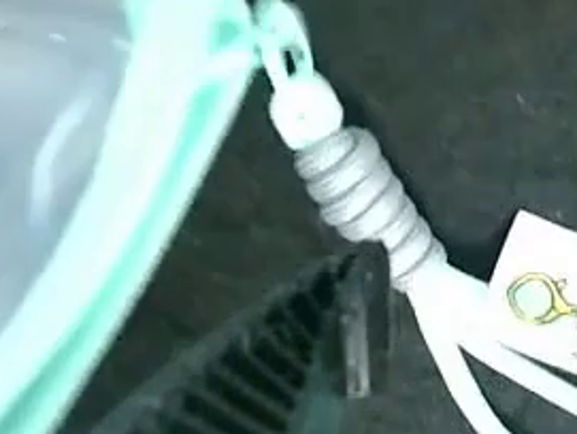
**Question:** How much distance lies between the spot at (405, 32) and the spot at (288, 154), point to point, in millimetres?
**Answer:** Close to 37 mm.

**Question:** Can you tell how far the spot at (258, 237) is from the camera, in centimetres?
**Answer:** Depth: 21.9 cm.

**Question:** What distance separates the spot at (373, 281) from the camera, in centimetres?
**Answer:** That's 13.1 cm.

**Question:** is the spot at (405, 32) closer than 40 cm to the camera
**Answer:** Yes

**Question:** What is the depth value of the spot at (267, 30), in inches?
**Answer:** It's roughly 8.1 in from the lens.

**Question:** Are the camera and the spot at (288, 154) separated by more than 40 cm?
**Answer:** No

